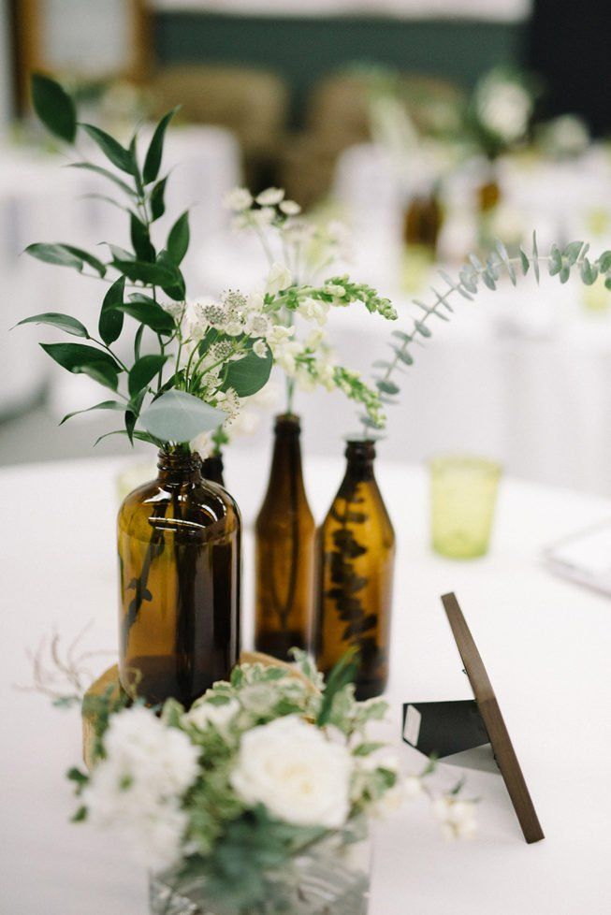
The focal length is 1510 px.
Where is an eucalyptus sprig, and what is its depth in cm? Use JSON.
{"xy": [472, 288], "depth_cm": 111.8}
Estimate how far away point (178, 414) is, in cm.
94.6
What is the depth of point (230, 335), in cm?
102.8
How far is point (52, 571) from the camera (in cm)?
146.8
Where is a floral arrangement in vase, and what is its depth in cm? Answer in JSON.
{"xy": [183, 392], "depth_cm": 99.5}
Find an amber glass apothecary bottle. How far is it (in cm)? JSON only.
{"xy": [356, 575], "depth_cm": 125.8}
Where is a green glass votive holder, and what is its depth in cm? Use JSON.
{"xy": [462, 504], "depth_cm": 149.1}
